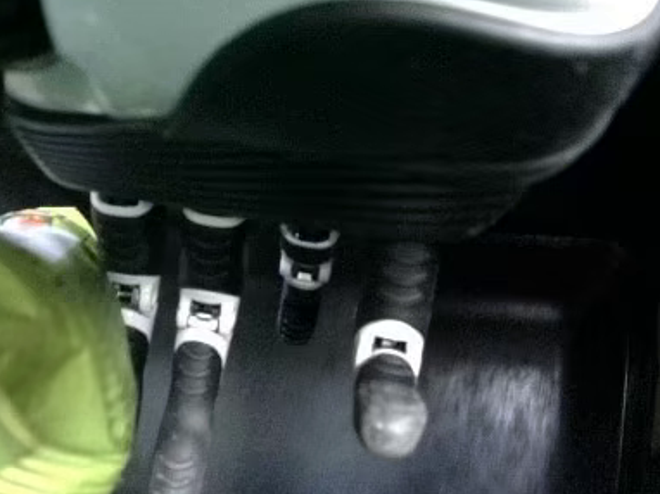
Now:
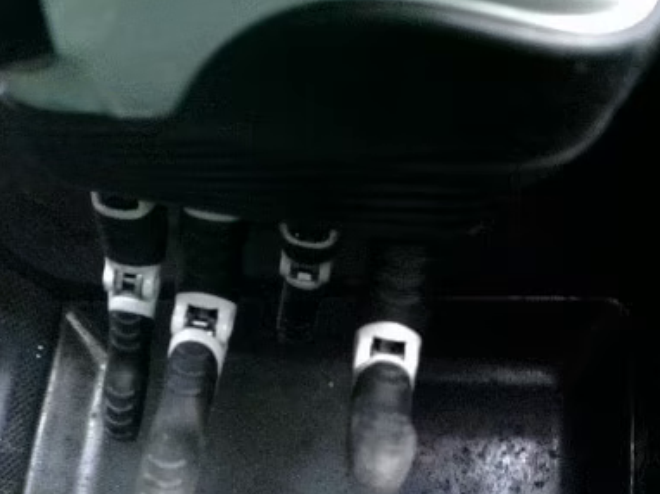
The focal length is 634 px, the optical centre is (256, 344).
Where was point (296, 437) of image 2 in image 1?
[319, 356]
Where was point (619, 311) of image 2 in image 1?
[620, 253]
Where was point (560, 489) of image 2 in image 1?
[559, 413]
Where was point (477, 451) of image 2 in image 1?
[486, 376]
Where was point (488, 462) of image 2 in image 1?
[495, 386]
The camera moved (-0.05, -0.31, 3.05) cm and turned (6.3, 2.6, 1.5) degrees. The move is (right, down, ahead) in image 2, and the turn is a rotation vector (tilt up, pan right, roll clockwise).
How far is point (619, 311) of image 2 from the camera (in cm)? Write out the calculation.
Match in image 1: (620, 253)
Lens distortion: too large to triangulate
Depth by eye ≈ 27.1 cm
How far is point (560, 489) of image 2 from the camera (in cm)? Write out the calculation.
Match in image 1: (559, 413)
Lens distortion: too large to triangulate
Depth by eye ≈ 28.1 cm
